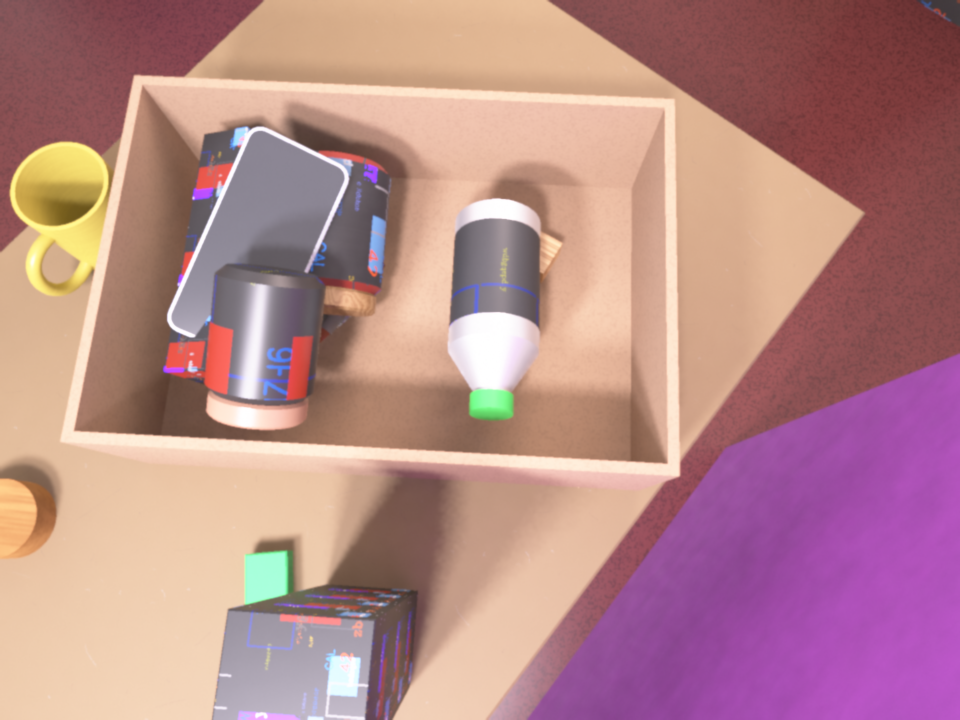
[INFO] distance to point (223, 165) minus distance to the jar seen at (263, 345): 8.9 cm
[INFO] closer one (the mug seen at (60, 200), the bottle seen at (495, 302)): the bottle
[INFO] camera depth of the box seen at (318, 655): 32.4 cm
[INFO] point (161, 211) vs point (506, 712) nearer camera: point (161, 211)
[INFO] 3D distance between the box seen at (318, 655) and the mug seen at (60, 200): 43.9 cm
[INFO] true distance point (161, 211) to the bottle seen at (495, 302): 26.9 cm
[INFO] closer to camera (point (79, 68) vs point (175, 231)): point (175, 231)
